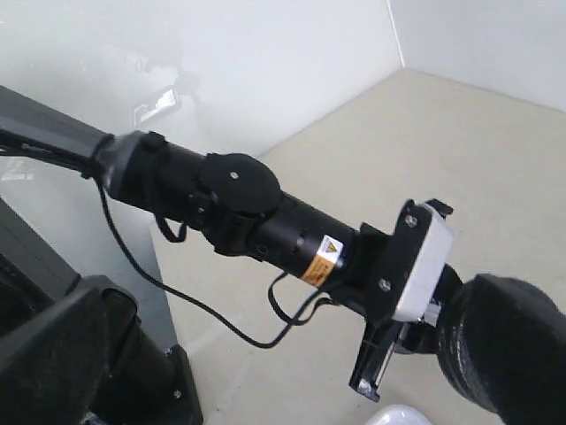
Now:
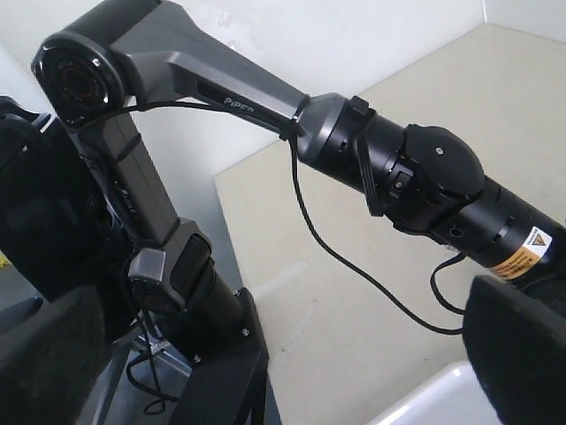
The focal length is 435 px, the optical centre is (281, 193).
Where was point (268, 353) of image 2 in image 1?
[202, 415]
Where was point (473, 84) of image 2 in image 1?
[394, 126]
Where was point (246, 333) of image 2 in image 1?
[178, 395]
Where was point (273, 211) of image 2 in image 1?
[209, 259]
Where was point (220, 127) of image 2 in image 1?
hidden
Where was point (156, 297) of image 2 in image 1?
hidden
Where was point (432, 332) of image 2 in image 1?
hidden
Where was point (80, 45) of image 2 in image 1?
out of view
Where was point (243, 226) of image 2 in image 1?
[178, 277]
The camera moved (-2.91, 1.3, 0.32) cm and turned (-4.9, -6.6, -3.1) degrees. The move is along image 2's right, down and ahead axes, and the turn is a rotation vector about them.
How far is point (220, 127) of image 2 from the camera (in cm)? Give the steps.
Same point in image 1: hidden, so can't triangulate
Depth ≈ 95.2 cm
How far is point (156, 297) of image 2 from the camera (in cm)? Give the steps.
Same point in image 1: hidden, so can't triangulate
Depth ≈ 49.7 cm
